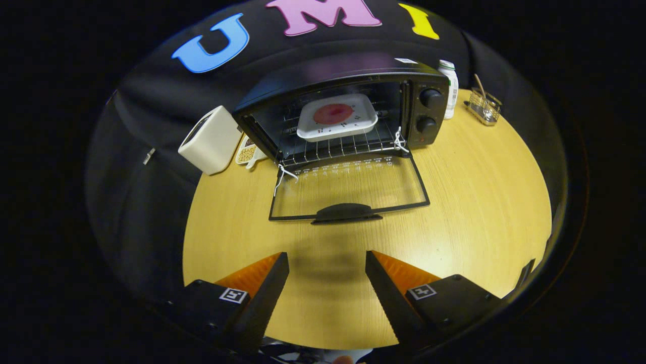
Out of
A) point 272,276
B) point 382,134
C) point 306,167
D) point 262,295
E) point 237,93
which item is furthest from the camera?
point 237,93

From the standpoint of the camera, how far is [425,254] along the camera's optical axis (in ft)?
0.693

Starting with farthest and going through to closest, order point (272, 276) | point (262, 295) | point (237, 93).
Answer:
point (237, 93), point (272, 276), point (262, 295)

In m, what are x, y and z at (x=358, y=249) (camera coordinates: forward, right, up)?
(0.250, 0.049, -0.112)

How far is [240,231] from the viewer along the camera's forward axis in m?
0.330

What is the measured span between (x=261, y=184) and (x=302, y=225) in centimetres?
15.5

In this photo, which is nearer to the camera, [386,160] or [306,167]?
[386,160]

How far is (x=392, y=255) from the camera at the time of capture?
22.9 centimetres

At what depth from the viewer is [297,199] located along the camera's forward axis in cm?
32.2

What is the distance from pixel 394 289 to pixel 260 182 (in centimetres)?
36.1

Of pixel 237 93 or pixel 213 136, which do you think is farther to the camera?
pixel 237 93

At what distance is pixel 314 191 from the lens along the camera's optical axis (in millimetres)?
317

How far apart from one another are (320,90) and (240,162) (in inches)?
13.01

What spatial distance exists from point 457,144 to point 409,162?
0.474 ft

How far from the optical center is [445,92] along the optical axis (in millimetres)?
156

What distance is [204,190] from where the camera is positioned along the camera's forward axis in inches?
17.19

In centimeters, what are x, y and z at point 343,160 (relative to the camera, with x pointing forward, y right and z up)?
(32.2, 3.2, 6.3)

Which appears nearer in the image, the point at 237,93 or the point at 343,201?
the point at 343,201

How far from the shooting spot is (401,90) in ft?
0.592

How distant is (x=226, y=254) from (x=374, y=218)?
0.350 m

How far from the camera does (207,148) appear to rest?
1.163 ft

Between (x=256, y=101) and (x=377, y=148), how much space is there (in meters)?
0.211

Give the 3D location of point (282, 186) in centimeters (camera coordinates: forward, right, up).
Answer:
(34.4, -9.4, 0.5)
